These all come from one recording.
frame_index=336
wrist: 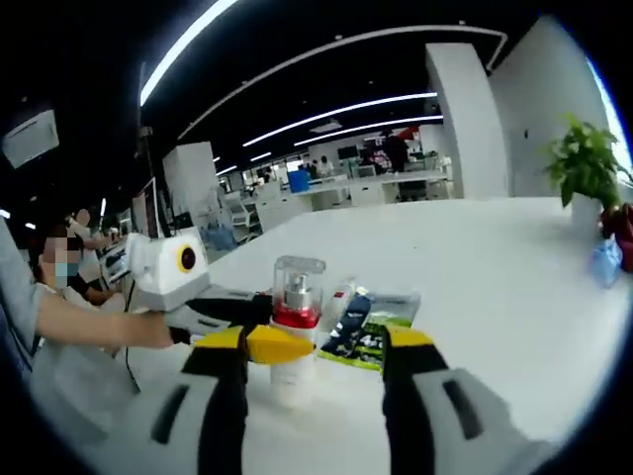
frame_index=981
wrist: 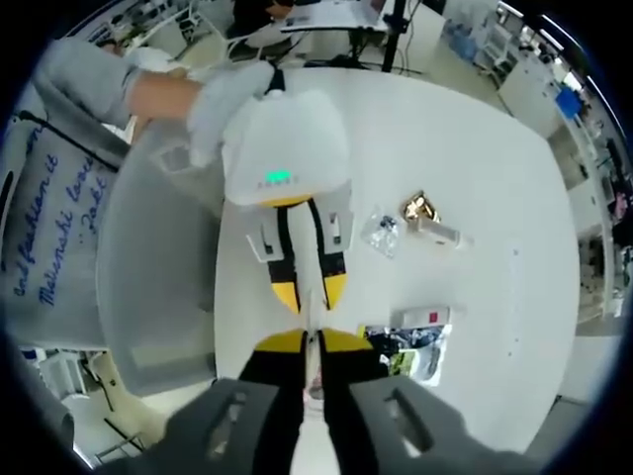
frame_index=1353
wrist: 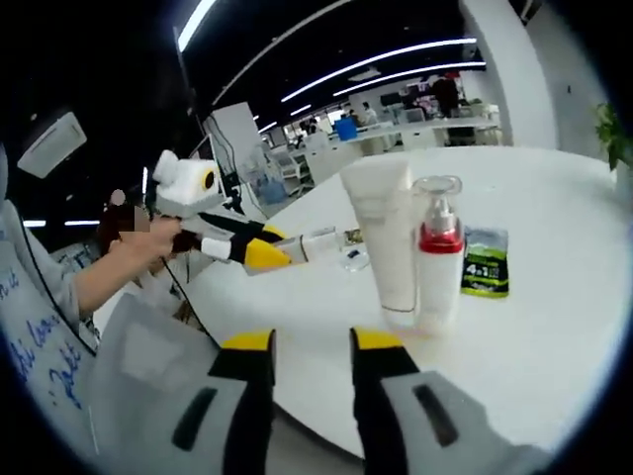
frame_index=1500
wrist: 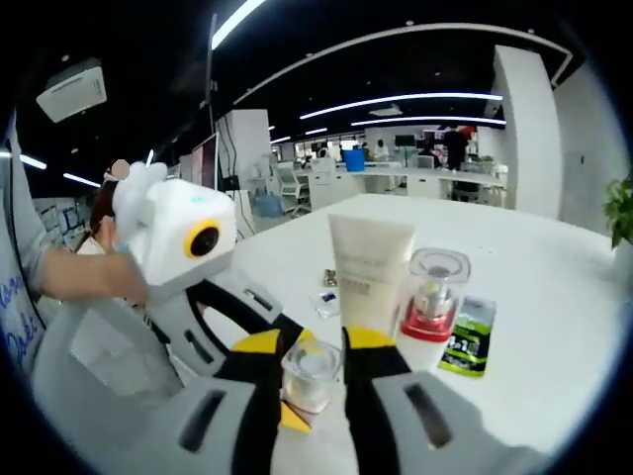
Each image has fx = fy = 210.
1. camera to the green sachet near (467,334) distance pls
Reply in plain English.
The green sachet near (467,334) sits 20.2 cm from the camera.
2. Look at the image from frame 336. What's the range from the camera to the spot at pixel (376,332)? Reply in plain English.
The distance from the camera to the spot at pixel (376,332) comes out to 26.1 cm.
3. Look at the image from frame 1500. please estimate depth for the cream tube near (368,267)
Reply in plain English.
The z-distance from the camera to the cream tube near (368,267) is 12.8 cm.
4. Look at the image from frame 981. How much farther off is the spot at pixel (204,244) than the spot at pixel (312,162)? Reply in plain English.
Measured from the camera, the spot at pixel (204,244) sits behind the spot at pixel (312,162) by 26.1 cm.
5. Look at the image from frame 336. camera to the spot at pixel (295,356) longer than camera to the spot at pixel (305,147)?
Nope.
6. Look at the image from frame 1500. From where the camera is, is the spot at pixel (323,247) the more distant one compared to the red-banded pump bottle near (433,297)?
Yep.
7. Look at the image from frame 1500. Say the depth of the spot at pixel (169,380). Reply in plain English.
Relative to the camera, the spot at pixel (169,380) sits at a depth of 18.3 cm.
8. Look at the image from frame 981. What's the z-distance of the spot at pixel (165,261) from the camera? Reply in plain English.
The range from the camera to the spot at pixel (165,261) is 25.9 cm.
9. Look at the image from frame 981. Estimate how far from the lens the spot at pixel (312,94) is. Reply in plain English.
Along the camera's viewing axis, the spot at pixel (312,94) is 8.4 cm out.
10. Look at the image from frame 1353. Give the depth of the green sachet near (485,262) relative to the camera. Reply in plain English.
The estimated depth of the green sachet near (485,262) from the camera is 22.4 cm.
